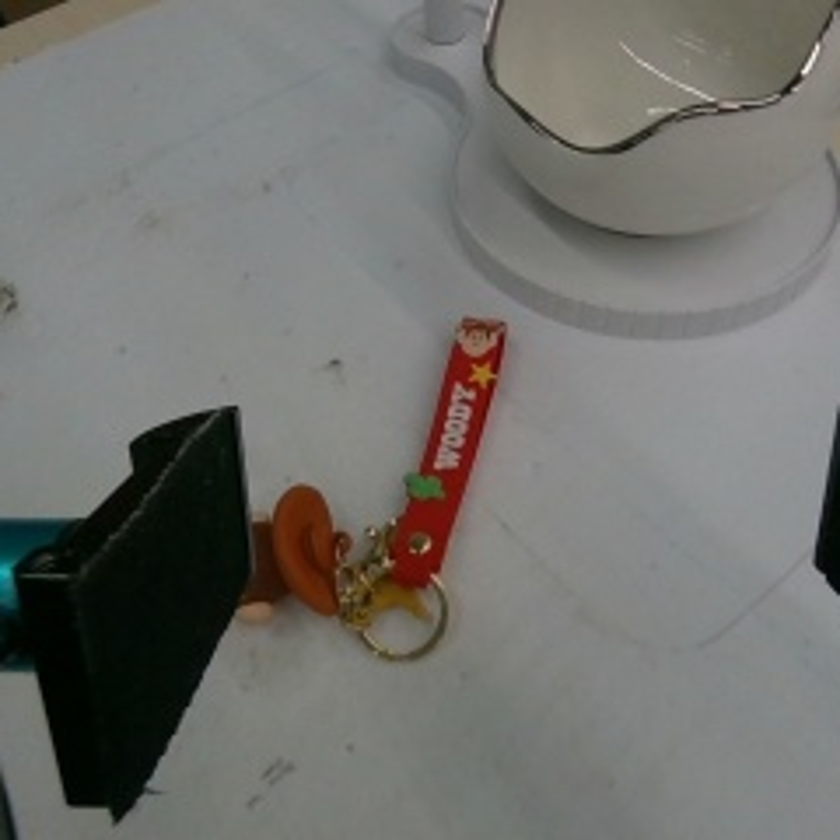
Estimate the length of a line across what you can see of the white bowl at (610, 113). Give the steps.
True size ≈ 11.7 cm
Edge pixels: (491, 117), (838, 117)
Size in the image = 838 − 491 = 347 px
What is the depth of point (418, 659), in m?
0.23
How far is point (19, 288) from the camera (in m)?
0.33
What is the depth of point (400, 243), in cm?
32.8
